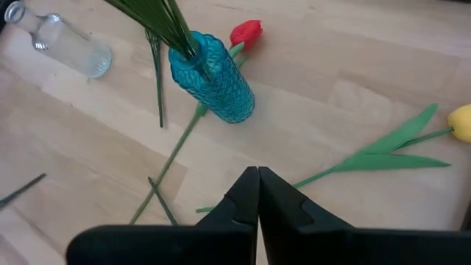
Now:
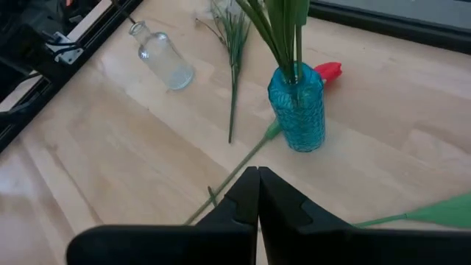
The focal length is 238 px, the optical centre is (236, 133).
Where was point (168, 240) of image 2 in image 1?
on the gripper
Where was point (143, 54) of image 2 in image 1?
[37, 44]
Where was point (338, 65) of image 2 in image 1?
[258, 22]
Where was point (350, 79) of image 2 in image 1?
[273, 35]
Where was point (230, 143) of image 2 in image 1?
[163, 127]
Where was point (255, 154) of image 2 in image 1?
[190, 133]
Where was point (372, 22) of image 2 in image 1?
out of view
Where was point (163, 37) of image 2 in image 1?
[55, 19]
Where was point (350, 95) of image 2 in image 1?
[275, 53]
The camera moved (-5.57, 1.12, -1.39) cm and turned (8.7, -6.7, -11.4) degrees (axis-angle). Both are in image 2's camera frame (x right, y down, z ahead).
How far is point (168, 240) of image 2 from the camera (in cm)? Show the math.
In image 1: it moves with the camera, so can't triangulate
Depth ≈ 3.4 cm
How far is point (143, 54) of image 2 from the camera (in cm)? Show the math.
In image 1: (37, 44)
Lens distortion: small
With the camera's turn undone = (37, 44) rotated by (-8.7, 6.7, 11.4) degrees = (103, 58)
Parallax in x = 103 - 143 = -40 px
Pixels from centre = 103 - 236 = -133 px
Depth = (focal length · move right - pixels from centre · move ahead) / parallax = (238 · (-5.57) - (-133) · (-1.39)) / (-40) = (-1325.66 - 184.87) / (-40) = -1510.53 / (-40) = 37.8 cm
